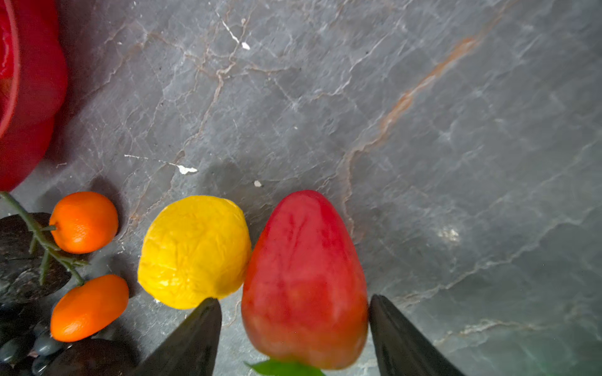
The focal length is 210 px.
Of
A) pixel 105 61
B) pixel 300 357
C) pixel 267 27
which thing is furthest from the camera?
pixel 105 61

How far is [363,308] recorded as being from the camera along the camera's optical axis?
8.5cm

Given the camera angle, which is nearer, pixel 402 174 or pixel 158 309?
pixel 402 174

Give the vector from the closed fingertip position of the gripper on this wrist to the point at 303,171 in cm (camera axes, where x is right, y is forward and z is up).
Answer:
(0.7, 3.0, 5.9)

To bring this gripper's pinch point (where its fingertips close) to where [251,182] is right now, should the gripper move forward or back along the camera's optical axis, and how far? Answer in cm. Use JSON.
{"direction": "forward", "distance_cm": 4.0}

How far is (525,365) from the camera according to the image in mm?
102

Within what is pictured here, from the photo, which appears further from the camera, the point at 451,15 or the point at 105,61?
the point at 105,61

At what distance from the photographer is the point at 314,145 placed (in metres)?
0.120

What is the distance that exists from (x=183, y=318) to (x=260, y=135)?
0.143 meters

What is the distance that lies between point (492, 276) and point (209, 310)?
0.131 meters

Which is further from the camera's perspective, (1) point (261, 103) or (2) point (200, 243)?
(1) point (261, 103)

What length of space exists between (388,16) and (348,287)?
0.397ft

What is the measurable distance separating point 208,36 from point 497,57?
0.506 feet

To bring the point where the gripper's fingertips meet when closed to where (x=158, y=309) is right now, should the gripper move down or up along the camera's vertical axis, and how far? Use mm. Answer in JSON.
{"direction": "down", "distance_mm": 41}

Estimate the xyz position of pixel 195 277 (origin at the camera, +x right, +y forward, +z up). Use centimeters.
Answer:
(-4.5, 9.6, -3.9)

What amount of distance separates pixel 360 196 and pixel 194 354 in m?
0.096

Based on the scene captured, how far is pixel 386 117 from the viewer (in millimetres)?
109

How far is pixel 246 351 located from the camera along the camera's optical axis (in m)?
0.147

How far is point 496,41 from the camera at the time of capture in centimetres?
9.3

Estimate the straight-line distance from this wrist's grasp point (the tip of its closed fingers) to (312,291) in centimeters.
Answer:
1.9

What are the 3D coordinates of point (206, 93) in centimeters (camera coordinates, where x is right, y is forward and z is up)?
(-5.7, 13.7, 5.7)

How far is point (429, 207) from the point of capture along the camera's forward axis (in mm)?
107

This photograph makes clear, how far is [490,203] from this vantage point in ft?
0.327

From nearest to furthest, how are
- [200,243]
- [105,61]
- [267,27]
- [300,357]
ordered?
[300,357] < [200,243] < [267,27] < [105,61]

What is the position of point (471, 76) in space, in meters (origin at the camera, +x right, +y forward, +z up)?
(0.082, 0.097, 0.048)

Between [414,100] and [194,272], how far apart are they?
13.1 cm

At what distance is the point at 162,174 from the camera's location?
0.154 metres
